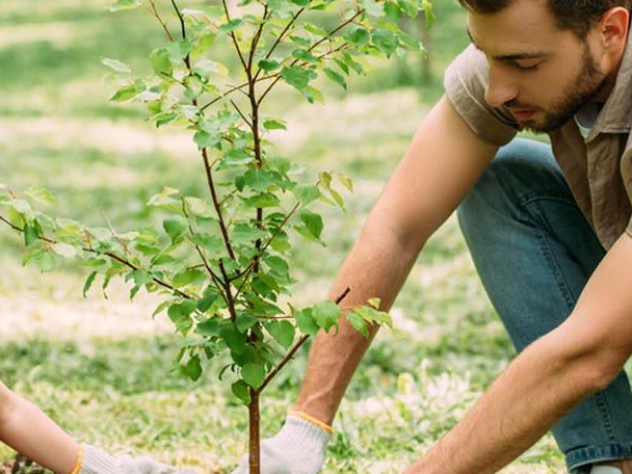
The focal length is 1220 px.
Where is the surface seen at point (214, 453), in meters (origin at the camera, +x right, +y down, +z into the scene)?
(-0.29, 0.61, 3.43)

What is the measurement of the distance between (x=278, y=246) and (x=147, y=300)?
8.13 ft

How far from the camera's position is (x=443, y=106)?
2900 mm

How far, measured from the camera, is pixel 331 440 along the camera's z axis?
347 cm

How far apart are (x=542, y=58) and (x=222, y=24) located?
2.10 ft

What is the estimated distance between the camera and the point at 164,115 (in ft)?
7.66

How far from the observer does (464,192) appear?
9.72ft

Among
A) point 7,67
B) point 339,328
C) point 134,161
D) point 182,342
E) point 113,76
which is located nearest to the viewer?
point 113,76

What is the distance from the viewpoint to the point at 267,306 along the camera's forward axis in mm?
2543

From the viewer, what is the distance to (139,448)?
136 inches

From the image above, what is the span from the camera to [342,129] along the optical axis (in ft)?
27.5

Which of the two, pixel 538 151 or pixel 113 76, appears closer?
pixel 113 76

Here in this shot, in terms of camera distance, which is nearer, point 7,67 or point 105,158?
point 105,158

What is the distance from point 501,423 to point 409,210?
2.10 feet

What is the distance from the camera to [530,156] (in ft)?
9.74

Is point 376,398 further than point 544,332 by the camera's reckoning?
Yes

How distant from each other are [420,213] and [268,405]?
1106mm

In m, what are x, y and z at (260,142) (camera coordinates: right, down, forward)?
(-0.11, -0.19, 2.49)

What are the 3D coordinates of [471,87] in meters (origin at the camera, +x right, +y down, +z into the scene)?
(0.35, -0.34, 2.78)

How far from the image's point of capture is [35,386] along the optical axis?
152 inches

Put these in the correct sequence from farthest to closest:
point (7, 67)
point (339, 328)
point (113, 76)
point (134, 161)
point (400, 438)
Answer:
point (7, 67), point (134, 161), point (400, 438), point (339, 328), point (113, 76)

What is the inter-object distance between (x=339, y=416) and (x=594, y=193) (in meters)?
1.28

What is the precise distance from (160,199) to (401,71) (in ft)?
26.2
